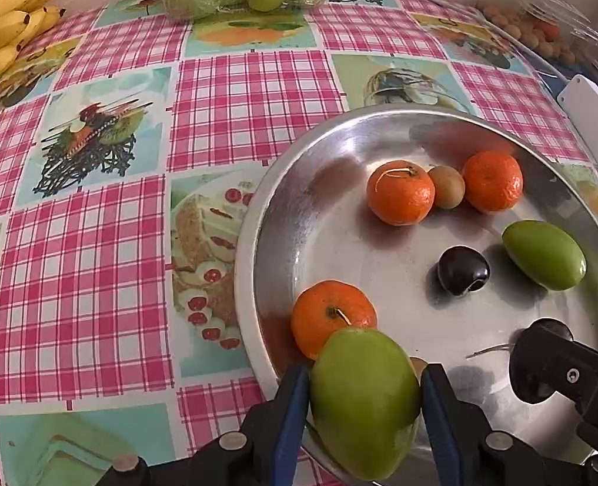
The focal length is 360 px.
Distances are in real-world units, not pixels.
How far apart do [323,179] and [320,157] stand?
1.3cm

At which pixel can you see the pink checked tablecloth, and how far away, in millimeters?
(87, 266), 178 millimeters

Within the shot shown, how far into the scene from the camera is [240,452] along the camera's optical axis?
6.9 centimetres

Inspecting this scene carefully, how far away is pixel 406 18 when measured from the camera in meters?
0.35

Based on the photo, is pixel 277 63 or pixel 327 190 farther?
pixel 277 63

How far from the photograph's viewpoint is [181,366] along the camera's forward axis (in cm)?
15.6

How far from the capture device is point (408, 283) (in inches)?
7.27

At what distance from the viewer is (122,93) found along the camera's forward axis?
0.807ft

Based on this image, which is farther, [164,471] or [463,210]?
[463,210]

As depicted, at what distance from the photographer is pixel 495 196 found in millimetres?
189

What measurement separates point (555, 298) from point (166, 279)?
0.756ft

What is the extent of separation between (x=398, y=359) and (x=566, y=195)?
0.19 metres

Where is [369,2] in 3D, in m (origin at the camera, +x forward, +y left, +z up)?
(0.363, -0.070, 0.296)

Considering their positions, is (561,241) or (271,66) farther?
(271,66)

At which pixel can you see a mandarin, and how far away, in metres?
[331,316], 0.143 metres

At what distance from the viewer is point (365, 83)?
0.872 feet

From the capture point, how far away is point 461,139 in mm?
216

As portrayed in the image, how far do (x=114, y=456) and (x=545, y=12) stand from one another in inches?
21.59

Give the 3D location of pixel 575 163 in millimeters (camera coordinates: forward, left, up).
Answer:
(257, -250, 83)
